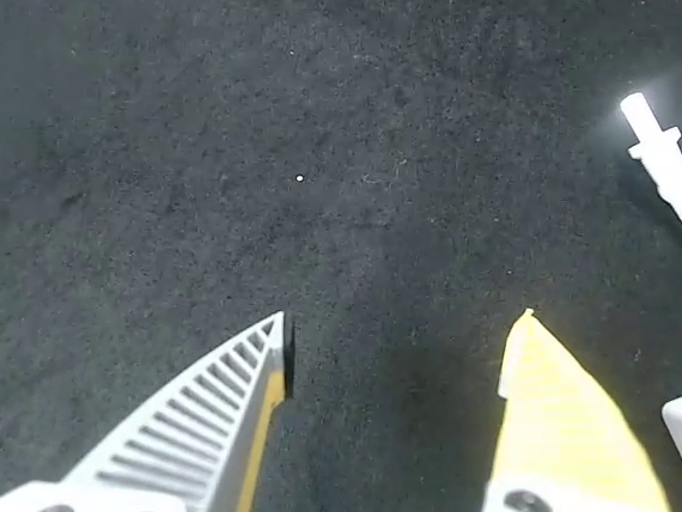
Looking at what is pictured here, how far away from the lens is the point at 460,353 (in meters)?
0.181

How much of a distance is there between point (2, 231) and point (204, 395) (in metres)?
0.141

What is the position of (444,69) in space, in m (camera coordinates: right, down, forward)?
(0.038, -0.069, 0.203)

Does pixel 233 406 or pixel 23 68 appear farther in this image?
pixel 23 68

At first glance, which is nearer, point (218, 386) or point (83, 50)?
point (218, 386)

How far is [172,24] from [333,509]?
18.5cm

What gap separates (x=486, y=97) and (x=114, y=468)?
17.2 centimetres

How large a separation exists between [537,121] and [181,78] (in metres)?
0.133

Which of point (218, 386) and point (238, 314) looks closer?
point (218, 386)

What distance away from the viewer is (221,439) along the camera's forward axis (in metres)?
0.089

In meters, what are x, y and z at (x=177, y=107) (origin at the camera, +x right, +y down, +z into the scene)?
(-0.062, -0.056, 0.203)

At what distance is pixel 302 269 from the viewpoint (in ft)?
0.617

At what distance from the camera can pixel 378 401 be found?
0.584 feet

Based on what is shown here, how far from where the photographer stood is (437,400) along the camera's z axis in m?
0.178

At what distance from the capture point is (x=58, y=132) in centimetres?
20.1

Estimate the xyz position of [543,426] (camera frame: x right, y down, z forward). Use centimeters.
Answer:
(3.5, 2.9, 9.6)

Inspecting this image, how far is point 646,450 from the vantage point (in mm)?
174

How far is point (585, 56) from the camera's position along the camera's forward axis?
0.202 meters

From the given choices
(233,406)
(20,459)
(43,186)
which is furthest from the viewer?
(43,186)

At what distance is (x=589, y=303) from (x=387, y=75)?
0.349ft

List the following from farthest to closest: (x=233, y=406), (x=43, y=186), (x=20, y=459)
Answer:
(x=43, y=186) > (x=20, y=459) > (x=233, y=406)

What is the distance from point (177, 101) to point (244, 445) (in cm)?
14.9

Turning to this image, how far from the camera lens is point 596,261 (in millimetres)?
186
